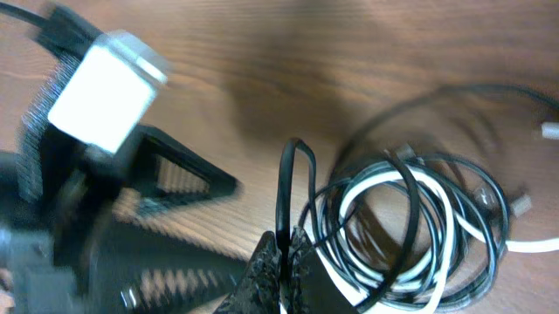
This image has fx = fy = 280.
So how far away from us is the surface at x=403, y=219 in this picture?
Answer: 22.9 centimetres.
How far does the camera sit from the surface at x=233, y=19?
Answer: 33.9 centimetres.
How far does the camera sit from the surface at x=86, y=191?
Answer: 14.2 centimetres.
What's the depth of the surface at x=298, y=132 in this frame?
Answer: 28.2 centimetres.
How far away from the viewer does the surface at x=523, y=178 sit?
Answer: 19.8 centimetres.
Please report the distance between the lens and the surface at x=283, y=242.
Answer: 8.8 centimetres.
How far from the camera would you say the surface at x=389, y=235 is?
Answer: 23.2 centimetres.
